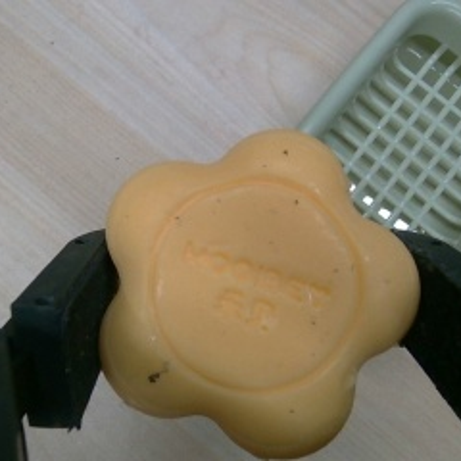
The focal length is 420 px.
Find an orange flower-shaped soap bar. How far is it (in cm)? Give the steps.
Location: (267, 296)
Endpoints: (107, 227), (397, 341)
Apparent size = sqrt((397 - 107)^2 + (341 - 227)^2) = 312 px
Physical size ≈ 5.9 cm
Depth = focal length * physical size / apparent size = 420 * 5.9 / 312 = 7.9 cm
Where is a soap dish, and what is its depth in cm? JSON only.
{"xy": [444, 118], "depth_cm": 17.6}
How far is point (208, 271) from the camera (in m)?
0.074
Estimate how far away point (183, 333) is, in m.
0.072
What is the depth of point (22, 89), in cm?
18.1
